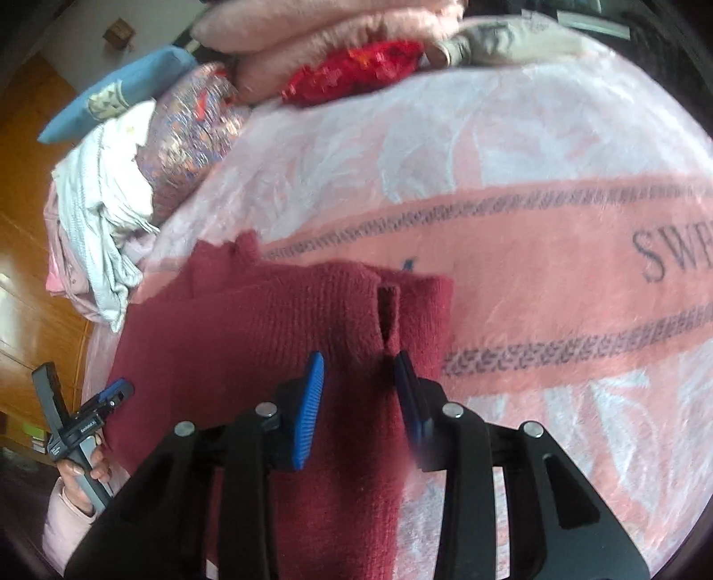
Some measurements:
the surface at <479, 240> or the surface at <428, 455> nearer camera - the surface at <428, 455>
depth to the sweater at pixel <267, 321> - 19 centimetres
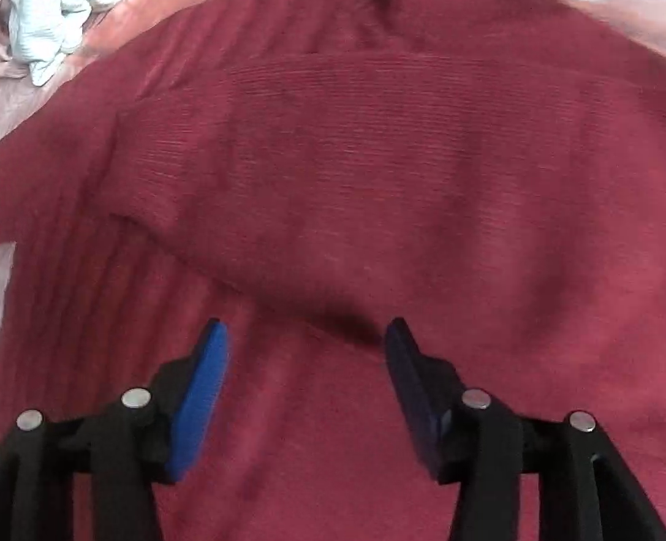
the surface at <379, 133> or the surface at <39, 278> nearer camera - the surface at <379, 133>
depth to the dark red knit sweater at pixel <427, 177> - 15 centimetres
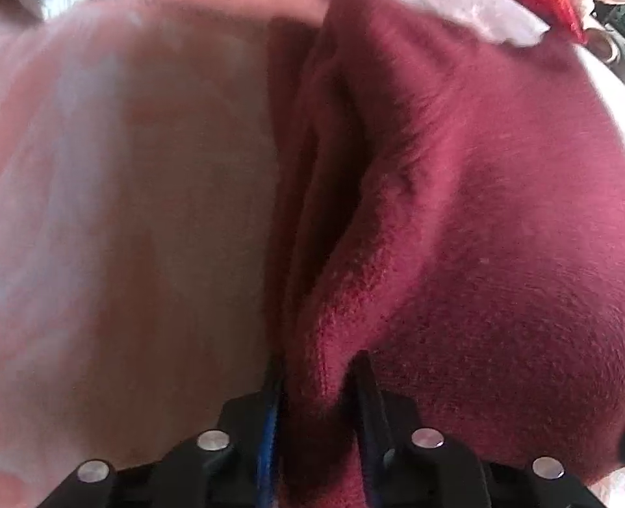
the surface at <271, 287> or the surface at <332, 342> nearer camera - the surface at <332, 342>
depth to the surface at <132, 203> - 15 centimetres
